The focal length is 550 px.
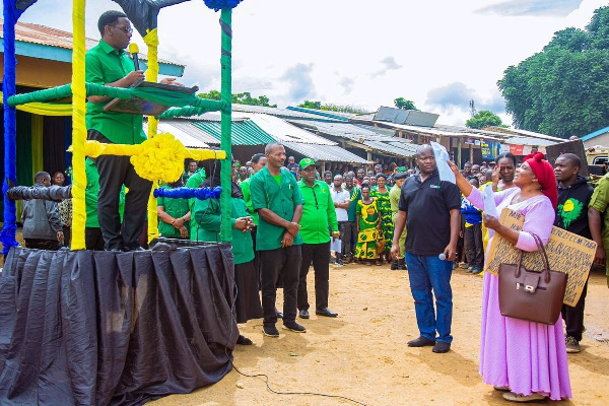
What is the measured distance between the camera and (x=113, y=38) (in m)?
4.07

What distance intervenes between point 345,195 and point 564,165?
6690mm

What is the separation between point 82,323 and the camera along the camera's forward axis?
3584mm

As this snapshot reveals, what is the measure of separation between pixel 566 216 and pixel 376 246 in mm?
6259

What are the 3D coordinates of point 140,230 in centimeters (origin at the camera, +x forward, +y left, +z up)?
(445, 133, -23)

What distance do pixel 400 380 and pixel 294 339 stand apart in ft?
5.06

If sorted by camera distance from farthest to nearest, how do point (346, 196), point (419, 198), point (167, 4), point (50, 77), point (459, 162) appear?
point (459, 162)
point (346, 196)
point (50, 77)
point (419, 198)
point (167, 4)

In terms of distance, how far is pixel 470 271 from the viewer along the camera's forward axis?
10.7 meters

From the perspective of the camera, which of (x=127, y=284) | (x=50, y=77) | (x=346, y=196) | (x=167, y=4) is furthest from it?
(x=346, y=196)

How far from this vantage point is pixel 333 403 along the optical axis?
156 inches

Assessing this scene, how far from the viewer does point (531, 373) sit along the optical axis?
3.98 meters

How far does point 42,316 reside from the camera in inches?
145

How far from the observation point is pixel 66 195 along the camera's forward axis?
379 cm

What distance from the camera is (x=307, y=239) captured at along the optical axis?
22.9 ft

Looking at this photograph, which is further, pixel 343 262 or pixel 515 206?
pixel 343 262

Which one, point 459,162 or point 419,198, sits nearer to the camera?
point 419,198

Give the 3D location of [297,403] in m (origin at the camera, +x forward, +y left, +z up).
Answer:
(3.96, 0.05, -1.45)

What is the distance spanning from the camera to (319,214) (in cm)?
698

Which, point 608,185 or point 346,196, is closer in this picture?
point 608,185

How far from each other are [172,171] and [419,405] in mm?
2476

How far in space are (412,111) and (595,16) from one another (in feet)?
96.9

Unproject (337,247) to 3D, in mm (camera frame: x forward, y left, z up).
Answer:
(9773, -589, -789)

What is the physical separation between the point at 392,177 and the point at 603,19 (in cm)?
4676
